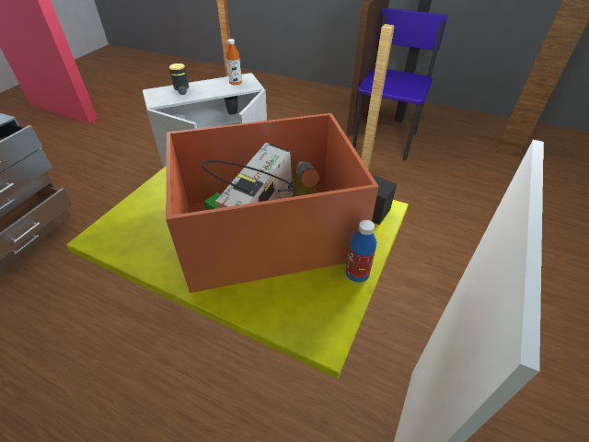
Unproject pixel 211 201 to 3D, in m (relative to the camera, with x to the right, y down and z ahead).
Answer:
(-0.212, -0.050, 0.944)

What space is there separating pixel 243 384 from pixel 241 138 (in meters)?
1.070

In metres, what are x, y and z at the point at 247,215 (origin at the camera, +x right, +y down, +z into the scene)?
(-0.088, -0.011, 0.688)

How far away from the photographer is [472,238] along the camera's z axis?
2.118m

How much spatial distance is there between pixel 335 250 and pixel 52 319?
5.150 ft

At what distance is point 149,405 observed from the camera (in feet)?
4.794

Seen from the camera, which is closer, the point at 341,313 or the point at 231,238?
the point at 231,238

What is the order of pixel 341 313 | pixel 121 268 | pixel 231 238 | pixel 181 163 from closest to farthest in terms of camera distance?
pixel 231 238
pixel 341 313
pixel 121 268
pixel 181 163

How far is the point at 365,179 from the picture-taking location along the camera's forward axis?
29.74 inches

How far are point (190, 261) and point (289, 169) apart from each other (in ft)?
1.060

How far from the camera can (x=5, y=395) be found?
1.486 metres

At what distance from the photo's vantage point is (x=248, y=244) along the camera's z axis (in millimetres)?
742

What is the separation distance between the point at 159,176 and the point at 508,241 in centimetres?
91.2

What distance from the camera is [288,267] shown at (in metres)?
0.823

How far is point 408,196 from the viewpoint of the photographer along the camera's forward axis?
7.820 ft

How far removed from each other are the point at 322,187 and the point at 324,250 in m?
0.296

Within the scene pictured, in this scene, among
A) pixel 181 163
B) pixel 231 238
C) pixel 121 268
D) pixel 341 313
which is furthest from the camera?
pixel 181 163

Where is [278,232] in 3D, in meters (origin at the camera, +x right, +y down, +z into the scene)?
(-0.032, 0.023, 0.739)

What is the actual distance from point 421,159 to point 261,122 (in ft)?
6.755

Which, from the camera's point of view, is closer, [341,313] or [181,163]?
[341,313]

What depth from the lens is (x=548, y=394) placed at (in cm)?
149.9

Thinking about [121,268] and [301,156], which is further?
[301,156]

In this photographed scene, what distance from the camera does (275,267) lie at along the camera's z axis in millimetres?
813
